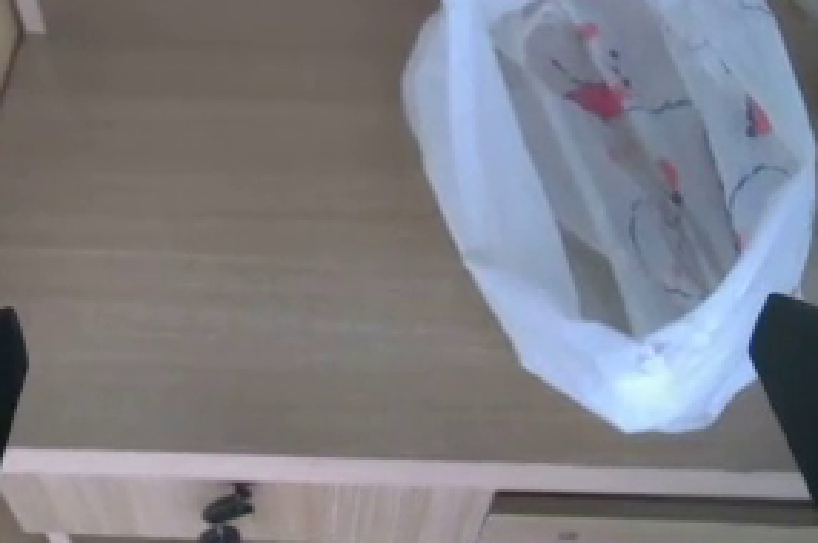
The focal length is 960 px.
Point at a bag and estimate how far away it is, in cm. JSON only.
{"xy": [604, 110], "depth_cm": 60.2}
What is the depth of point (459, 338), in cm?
52.2
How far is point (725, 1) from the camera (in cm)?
52.1
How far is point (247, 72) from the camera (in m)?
0.64
